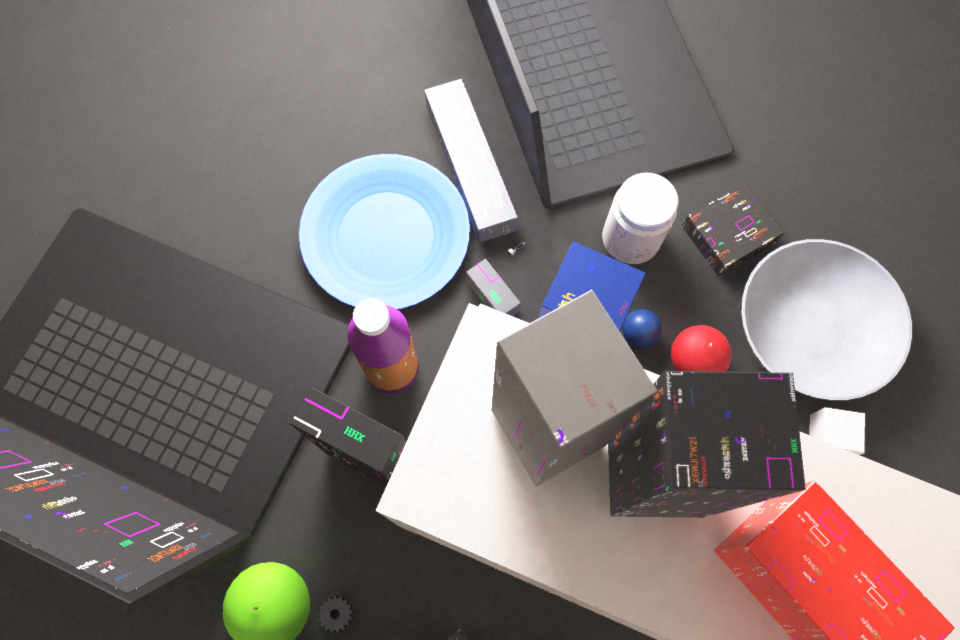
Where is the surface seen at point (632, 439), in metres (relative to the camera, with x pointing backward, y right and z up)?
(-0.531, 0.101, -0.079)

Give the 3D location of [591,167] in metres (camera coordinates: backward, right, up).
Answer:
(-0.926, 0.129, 0.176)

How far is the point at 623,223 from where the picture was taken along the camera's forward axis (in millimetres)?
826

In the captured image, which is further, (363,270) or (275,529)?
(363,270)

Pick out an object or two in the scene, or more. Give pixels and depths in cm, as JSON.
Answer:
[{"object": "laptop", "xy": [598, 92], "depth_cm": 95.6}]

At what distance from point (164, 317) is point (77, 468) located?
0.179m

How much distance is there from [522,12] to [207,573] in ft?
2.416

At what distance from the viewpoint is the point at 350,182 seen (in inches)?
36.17

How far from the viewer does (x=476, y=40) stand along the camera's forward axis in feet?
3.259

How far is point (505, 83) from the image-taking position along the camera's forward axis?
0.860 meters

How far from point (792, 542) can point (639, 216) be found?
37.6 cm

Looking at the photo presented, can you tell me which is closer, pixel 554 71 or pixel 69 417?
pixel 69 417

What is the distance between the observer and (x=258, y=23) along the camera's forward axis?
100.0cm

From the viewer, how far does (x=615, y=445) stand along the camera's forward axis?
59.8cm

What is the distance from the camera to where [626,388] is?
446 mm

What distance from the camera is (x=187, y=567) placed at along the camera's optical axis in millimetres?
674

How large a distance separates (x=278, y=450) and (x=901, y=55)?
2.874 feet

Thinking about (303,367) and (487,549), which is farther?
(303,367)
